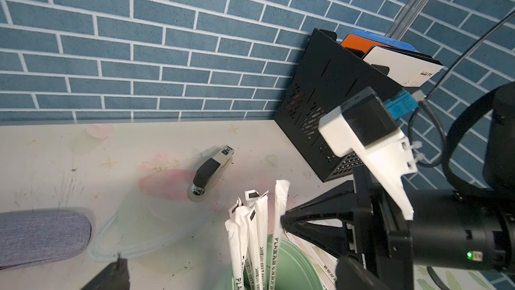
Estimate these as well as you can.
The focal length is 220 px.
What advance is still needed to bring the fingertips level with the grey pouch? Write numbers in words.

fourteen centimetres

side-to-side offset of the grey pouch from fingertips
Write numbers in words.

left twenty-nine centimetres

